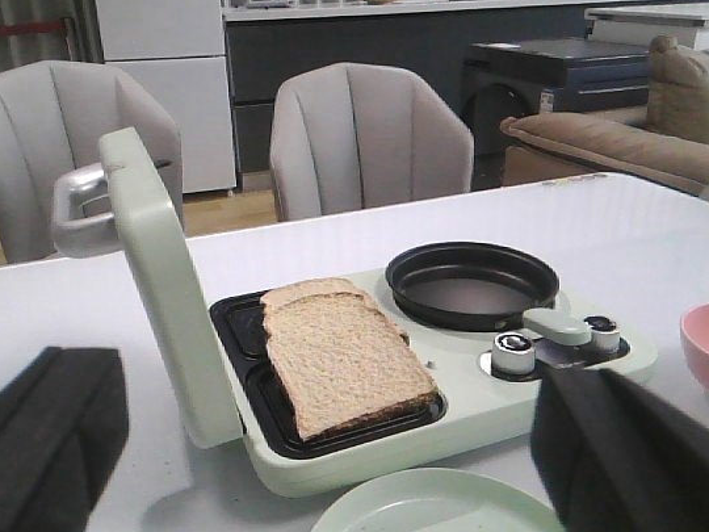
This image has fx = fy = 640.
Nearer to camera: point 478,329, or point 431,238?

Point 478,329.

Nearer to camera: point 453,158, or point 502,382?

Point 502,382.

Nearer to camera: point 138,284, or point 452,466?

Point 138,284.

